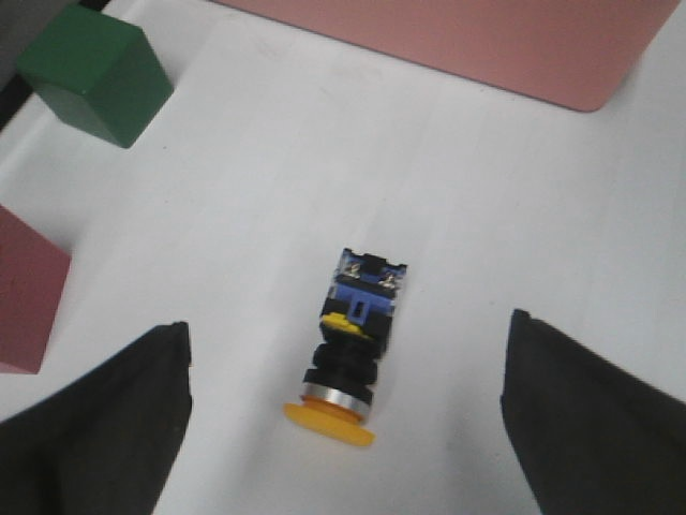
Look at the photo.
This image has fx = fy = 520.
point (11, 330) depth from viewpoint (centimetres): 22.9
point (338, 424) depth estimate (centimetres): 19.9
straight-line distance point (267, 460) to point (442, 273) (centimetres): 11.7
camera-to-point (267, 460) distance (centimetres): 22.8
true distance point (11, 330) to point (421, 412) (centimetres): 18.2
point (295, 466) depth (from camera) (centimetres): 22.6
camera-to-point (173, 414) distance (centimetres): 10.4
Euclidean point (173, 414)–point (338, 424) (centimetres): 10.7
